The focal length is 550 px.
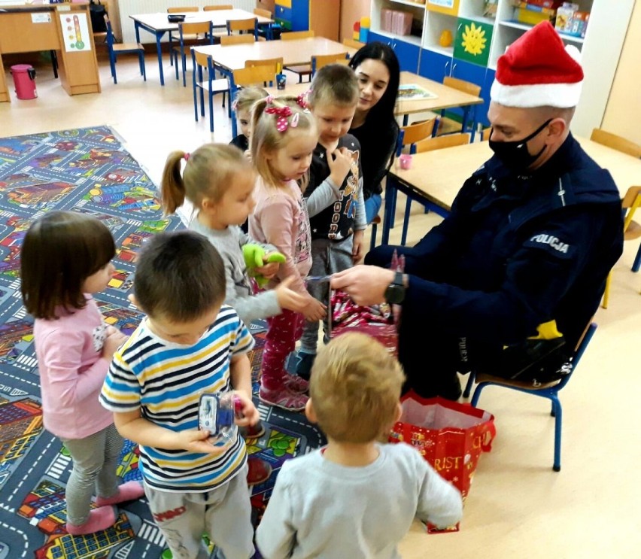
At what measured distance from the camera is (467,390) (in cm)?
256

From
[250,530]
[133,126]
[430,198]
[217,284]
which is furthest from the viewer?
[133,126]

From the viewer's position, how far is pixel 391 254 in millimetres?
2320

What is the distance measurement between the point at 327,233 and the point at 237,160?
80cm

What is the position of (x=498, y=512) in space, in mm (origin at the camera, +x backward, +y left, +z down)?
(-2076, -667, 874)

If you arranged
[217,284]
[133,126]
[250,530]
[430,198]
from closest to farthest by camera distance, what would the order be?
[217,284]
[250,530]
[430,198]
[133,126]

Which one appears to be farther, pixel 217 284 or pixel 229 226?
pixel 229 226

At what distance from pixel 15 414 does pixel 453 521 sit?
204 cm

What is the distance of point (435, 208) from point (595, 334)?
114 centimetres

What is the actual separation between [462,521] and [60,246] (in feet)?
5.40

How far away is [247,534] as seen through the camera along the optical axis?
159 centimetres

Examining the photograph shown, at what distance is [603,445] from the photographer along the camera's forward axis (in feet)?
7.81

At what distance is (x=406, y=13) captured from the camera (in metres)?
7.09

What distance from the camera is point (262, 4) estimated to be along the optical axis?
9.46 m

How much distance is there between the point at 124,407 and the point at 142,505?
3.09 feet

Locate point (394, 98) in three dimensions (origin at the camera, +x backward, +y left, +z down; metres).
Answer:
(-2.88, -0.38, -0.94)

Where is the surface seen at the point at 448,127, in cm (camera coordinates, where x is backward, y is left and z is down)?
(-479, -111, -131)

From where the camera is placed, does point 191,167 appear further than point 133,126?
No

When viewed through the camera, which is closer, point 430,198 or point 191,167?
point 191,167

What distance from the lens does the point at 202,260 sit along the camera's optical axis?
1.20m

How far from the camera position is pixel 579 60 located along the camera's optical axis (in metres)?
1.79

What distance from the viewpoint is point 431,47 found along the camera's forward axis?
6695 millimetres

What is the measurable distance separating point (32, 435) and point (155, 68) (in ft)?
23.8
